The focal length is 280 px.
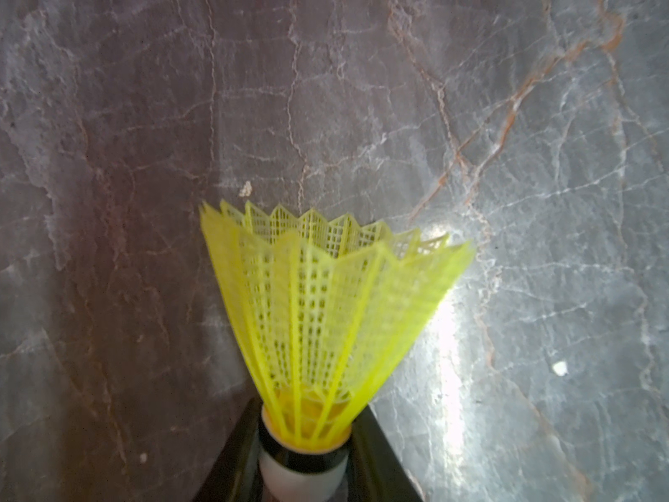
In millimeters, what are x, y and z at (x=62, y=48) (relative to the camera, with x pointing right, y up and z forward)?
(-107, 75, 99)

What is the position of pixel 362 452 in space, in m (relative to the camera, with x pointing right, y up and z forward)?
(0.006, -0.046, 0.070)

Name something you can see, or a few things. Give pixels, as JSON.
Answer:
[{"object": "gripped shuttlecock", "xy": [325, 304]}]

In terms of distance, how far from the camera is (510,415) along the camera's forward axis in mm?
104

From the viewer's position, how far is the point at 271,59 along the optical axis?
10.6cm

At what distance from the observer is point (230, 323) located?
98 mm

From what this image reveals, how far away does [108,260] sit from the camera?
0.314 ft

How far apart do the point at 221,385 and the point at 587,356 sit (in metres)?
0.128

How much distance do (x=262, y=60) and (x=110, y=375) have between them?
12.3 centimetres

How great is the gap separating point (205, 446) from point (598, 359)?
0.457 feet

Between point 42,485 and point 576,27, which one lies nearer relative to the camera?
point 42,485

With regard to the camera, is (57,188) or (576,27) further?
(576,27)

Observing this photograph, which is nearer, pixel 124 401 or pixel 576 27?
pixel 124 401

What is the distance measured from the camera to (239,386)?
97 millimetres

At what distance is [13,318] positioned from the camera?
9.1 cm

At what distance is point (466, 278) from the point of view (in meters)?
0.107

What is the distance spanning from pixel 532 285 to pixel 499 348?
0.024m

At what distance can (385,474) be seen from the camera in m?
0.063
